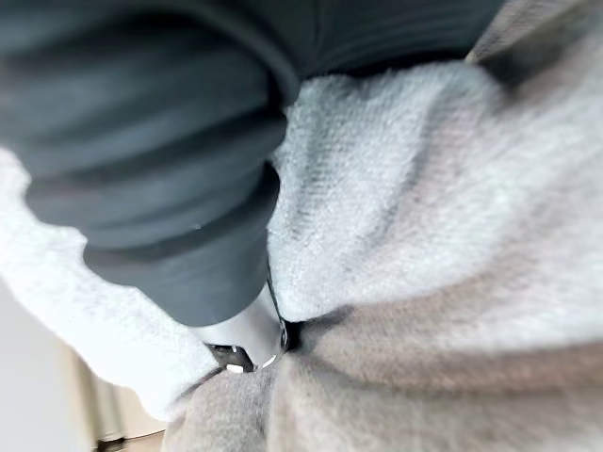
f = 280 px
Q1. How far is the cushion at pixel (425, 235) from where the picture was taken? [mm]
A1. I'd estimate 69 mm.

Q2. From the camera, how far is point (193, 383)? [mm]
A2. I'd say 93 mm.

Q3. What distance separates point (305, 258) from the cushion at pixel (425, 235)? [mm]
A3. It's about 30 mm.

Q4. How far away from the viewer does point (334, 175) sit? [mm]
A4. 68 mm from the camera.

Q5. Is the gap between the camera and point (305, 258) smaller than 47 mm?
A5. no

